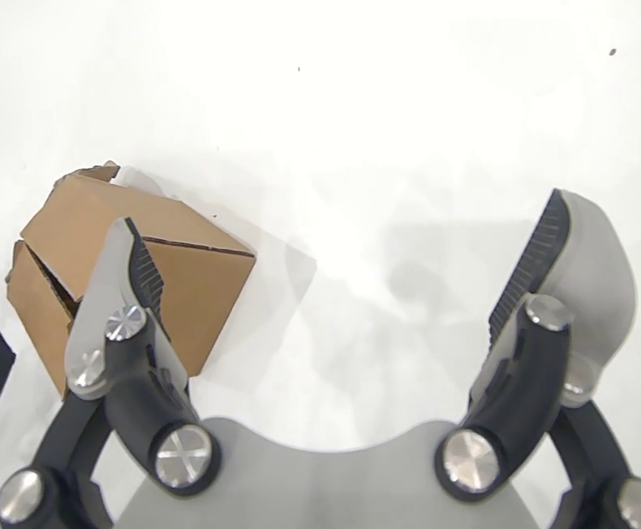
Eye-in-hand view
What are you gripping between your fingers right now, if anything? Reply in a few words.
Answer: Nothing, the fingers are open.
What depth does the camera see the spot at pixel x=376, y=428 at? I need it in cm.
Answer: 19.8
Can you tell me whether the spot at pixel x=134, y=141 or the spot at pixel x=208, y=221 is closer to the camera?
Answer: spot at pixel x=208, y=221
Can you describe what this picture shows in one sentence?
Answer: My open two-fingered gripper is above a white surface, with a worn brown cardboard box on the left, partly behind one finger.
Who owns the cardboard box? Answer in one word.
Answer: Unknown
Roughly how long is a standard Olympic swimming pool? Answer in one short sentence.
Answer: An Olympic swimming pool is 50 metres long.
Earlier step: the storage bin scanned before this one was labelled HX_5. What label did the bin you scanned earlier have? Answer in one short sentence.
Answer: The bin was labelled HX_5.
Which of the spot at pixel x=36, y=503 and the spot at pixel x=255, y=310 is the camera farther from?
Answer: spot at pixel x=255, y=310
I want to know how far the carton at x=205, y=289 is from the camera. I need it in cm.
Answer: 21.5
